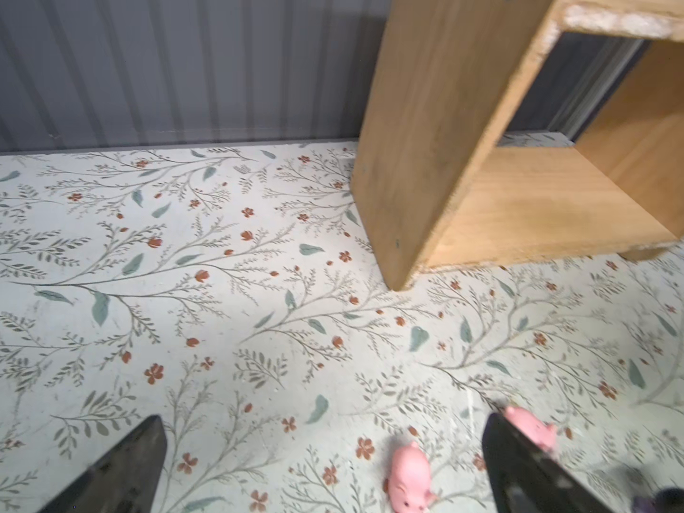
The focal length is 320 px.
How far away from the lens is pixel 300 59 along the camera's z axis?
0.483 m

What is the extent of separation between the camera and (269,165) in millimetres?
488

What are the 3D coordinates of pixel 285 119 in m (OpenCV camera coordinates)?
(-0.099, -0.223, 0.547)

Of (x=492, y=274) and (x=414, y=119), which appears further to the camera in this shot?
(x=492, y=274)

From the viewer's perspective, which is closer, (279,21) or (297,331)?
(297,331)

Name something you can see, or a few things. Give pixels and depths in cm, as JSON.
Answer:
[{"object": "pig", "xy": [410, 480], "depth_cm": 25.3}]

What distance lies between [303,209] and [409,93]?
200 mm

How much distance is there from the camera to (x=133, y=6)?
0.372m

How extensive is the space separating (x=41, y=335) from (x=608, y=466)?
539 millimetres

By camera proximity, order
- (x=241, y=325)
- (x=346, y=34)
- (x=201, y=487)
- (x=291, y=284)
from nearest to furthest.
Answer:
(x=201, y=487) → (x=241, y=325) → (x=291, y=284) → (x=346, y=34)

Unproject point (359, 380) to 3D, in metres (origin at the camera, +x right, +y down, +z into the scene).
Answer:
(0.016, 0.113, 0.317)

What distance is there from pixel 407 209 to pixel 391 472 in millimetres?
219

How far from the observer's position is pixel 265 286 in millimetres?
359

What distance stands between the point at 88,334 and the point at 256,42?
405 mm

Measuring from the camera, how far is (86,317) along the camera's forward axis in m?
0.299

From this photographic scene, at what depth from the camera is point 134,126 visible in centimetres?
47.3

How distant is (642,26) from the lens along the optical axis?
0.192m

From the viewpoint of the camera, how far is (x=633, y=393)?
36.8cm
